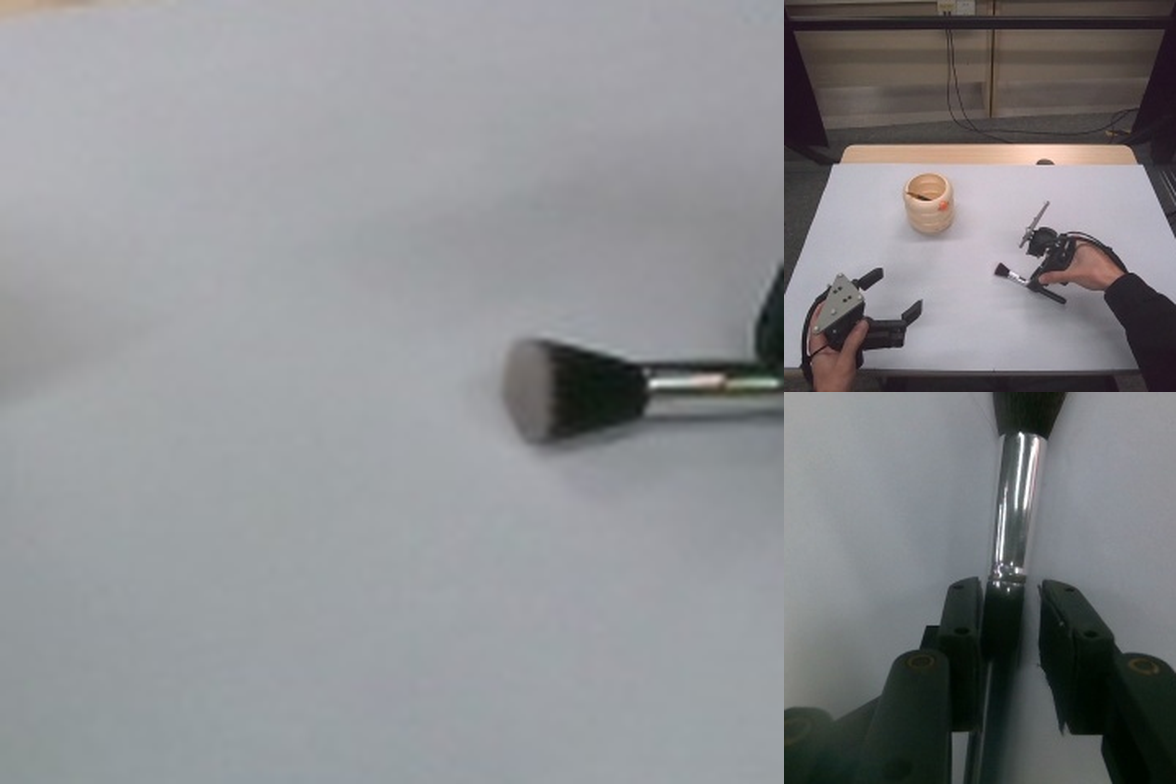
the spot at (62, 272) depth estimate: 33.6cm
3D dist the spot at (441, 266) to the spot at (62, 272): 10.8cm
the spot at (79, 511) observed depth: 25.8cm
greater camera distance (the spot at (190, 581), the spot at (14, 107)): the spot at (14, 107)
